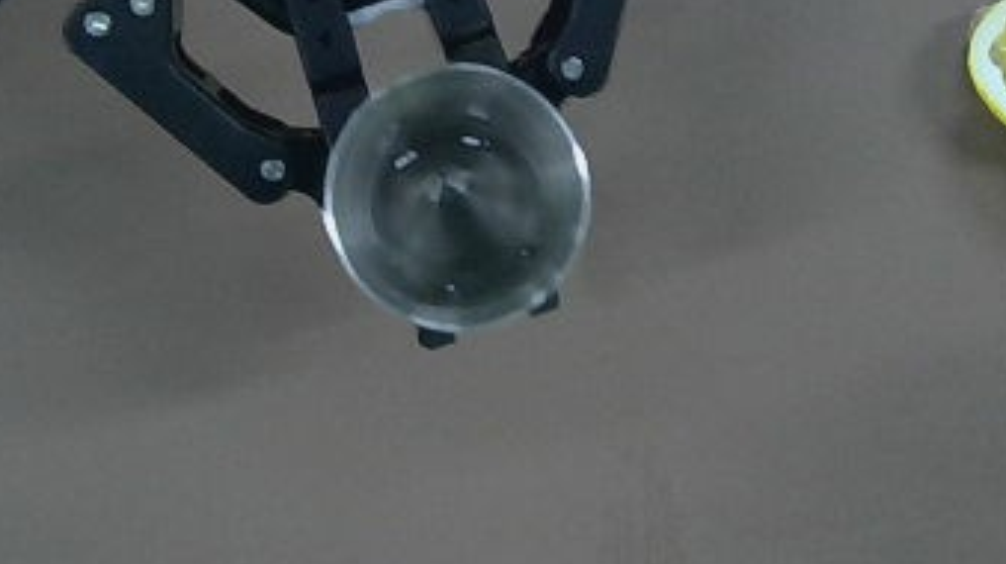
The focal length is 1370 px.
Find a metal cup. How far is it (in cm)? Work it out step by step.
Position in the image: (455, 206)
Endpoints: (333, 246), (581, 155)
Size in pixels = sqrt((581 - 333)**2 + (246 - 155)**2) = 264 px
True size ~ 5.0 cm
Depth = focal length * true size / size in pixels = 1370 * 5.0 / 264 = 25.9 cm
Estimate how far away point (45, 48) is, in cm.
50.4
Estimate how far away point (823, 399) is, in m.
0.396
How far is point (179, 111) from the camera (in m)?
0.290
